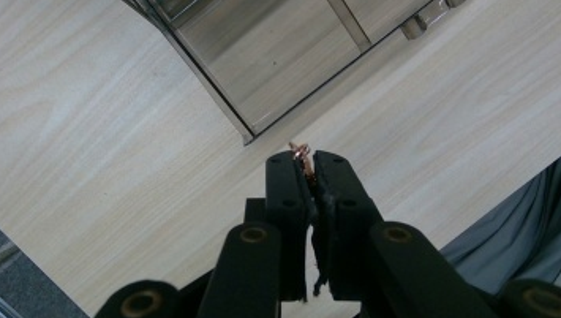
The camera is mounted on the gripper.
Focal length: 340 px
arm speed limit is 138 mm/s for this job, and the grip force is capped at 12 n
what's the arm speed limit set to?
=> the arm speed limit is 138 mm/s.
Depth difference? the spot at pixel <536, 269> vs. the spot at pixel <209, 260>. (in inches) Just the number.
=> 2.3
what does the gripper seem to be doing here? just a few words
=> holding a small shiny object, maybe to place it
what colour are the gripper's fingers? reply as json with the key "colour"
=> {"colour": "black"}
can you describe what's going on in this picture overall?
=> a black gripper is pinching a small shiny copper-coloured thing above a pale wood-grain table. in front of it there's a see-through container or rack with metallic edges, and some grey-blue fabric shows at the right side.
